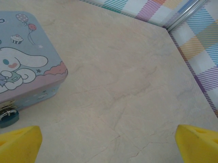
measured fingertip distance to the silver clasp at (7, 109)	143 millimetres.
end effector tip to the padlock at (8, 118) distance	156 millimetres.
